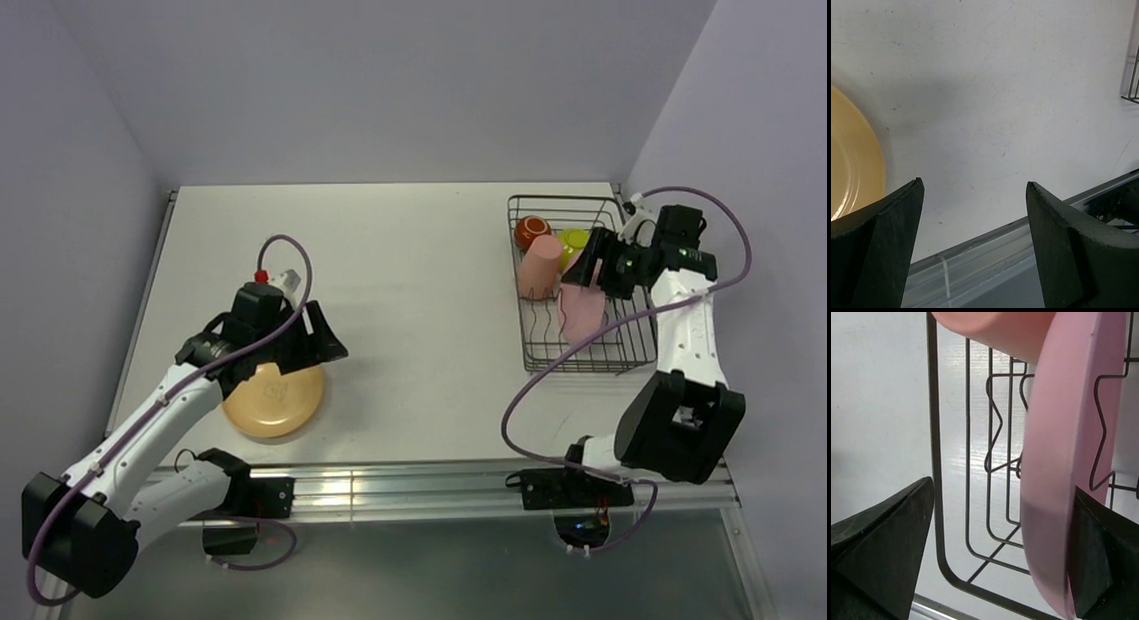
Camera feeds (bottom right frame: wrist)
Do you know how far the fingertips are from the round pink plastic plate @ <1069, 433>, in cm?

5.9 cm

